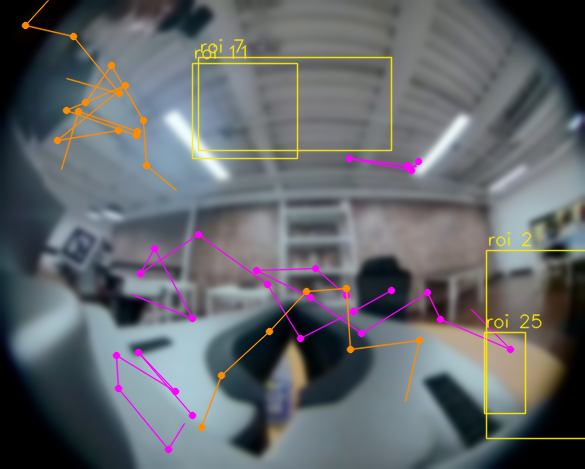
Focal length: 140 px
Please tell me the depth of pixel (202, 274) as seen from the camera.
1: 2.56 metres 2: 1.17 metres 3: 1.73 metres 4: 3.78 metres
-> 1
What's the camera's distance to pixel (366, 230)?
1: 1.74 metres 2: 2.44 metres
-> 2
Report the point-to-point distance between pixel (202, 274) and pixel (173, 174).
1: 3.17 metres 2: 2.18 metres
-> 2
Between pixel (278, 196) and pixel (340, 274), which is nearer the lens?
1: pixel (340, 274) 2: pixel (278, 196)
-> 1
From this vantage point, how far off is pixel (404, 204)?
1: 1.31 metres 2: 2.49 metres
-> 2
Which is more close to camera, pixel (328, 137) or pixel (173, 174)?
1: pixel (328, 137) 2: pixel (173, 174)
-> 1
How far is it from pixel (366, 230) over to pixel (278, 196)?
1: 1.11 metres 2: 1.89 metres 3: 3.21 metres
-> 2
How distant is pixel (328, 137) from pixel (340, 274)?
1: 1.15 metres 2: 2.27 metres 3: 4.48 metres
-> 2
